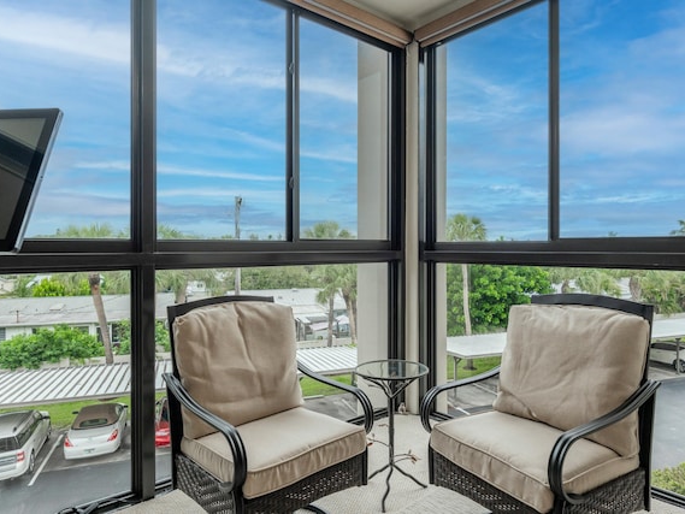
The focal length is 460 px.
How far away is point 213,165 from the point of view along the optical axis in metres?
2.58

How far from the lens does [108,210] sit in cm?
225

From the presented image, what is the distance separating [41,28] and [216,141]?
0.89m

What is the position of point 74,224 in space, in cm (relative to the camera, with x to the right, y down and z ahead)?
(-125, -15, 216)

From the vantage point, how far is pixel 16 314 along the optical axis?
2061mm

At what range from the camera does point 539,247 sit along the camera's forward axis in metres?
2.66

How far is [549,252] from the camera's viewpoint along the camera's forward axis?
2602 millimetres

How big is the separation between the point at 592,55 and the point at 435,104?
113cm

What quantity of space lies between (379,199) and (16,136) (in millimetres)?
2571

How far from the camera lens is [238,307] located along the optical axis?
235cm

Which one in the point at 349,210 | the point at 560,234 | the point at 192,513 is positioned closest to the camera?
the point at 192,513

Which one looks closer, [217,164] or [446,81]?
[217,164]

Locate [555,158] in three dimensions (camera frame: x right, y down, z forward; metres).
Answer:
(1.22, -0.57, 2.58)

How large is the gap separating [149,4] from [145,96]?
1.53 feet

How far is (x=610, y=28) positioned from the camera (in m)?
2.35

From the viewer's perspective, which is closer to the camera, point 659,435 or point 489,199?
point 659,435

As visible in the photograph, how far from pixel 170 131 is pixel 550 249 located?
2210mm

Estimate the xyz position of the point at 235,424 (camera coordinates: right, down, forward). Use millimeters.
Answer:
(-481, 754, 2070)

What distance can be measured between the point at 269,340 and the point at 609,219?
6.20ft

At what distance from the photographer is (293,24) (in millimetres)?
2840

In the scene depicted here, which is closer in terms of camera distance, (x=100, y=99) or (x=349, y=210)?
(x=100, y=99)

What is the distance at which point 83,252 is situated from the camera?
2147 millimetres

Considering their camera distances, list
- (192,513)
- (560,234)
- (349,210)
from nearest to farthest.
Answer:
(192,513), (560,234), (349,210)
